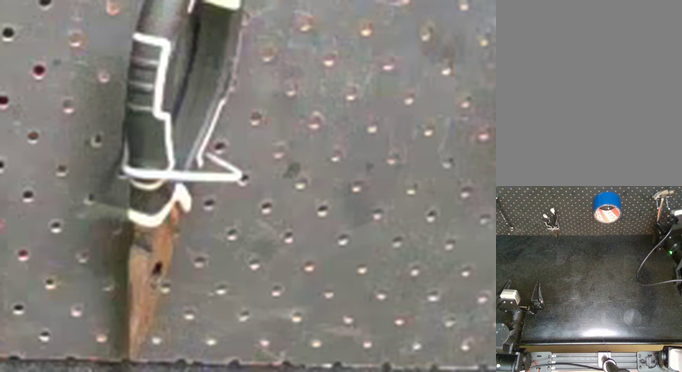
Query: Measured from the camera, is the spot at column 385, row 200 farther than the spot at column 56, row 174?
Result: Yes.
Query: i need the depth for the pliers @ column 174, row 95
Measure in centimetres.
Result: ~33.2cm.
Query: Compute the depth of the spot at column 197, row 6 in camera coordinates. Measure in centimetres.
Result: ~32.1cm.
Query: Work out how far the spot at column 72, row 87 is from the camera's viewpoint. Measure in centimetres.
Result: ~32.2cm.
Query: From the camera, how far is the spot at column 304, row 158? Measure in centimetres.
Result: ~36.7cm.
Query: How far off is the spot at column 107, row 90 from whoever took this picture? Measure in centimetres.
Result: ~32.7cm.
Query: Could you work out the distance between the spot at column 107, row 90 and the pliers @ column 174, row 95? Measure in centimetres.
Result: ~2.6cm.
